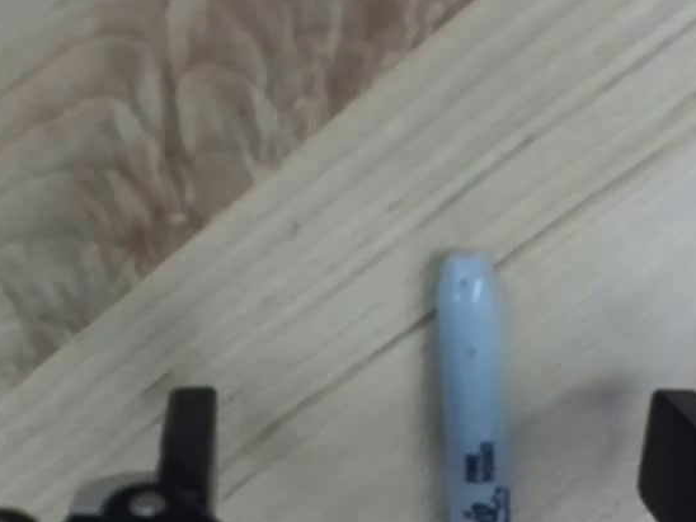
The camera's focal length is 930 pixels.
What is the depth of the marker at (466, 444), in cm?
16.9
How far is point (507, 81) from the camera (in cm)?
15.2
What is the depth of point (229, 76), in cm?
15.1
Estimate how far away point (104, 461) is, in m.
0.174
